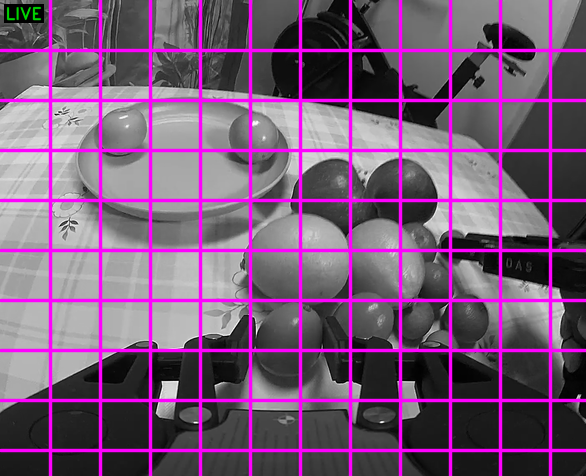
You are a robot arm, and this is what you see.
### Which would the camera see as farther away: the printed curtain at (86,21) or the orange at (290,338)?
The printed curtain.

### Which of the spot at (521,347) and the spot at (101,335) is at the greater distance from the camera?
The spot at (521,347).

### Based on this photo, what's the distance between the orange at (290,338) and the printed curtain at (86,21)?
67.5 cm.

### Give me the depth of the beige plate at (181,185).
25.1 cm.

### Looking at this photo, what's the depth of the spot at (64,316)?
15.2 cm.

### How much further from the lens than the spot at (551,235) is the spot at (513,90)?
61.3 cm.

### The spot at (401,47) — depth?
122.2 cm.

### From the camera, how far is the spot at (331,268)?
17.7 cm.

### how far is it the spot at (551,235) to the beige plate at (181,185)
54.0 cm.

